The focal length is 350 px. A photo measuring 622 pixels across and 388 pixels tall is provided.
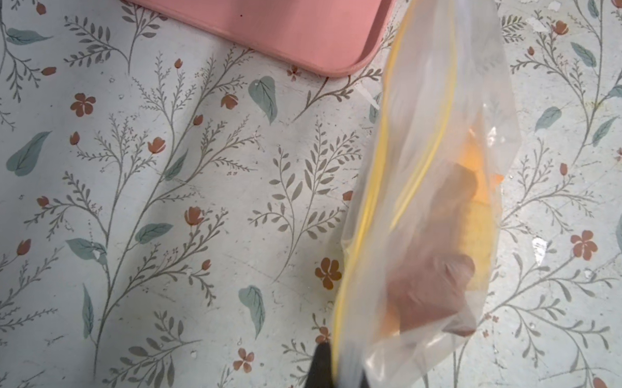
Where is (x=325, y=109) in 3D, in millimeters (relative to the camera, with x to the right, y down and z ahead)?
(11, -57, 241)

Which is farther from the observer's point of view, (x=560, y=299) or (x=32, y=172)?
(x=32, y=172)

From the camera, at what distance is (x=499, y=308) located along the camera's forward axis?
0.705ft

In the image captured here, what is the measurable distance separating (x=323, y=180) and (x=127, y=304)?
0.139 meters

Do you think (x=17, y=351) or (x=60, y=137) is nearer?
(x=17, y=351)

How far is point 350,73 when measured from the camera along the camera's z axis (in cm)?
23.7

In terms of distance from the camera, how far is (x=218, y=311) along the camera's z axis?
0.727 ft

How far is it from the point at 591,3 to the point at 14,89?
1.416 feet

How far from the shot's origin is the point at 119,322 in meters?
0.223

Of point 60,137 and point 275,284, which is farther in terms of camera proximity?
point 60,137

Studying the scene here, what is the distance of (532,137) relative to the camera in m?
0.232

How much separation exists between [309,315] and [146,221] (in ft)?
0.387

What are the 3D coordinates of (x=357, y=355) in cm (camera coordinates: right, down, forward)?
(1.2, 3.6, 8.7)

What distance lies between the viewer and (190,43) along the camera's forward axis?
25.2 centimetres

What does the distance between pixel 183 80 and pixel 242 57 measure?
44 mm

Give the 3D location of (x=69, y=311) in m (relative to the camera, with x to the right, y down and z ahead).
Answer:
(-0.143, 0.064, 0.225)

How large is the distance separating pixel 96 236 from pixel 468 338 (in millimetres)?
237

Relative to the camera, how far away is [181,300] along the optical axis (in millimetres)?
223

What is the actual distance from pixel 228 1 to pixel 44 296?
0.218m

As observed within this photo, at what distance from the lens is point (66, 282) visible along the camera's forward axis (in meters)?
0.228

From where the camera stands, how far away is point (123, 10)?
0.259 m
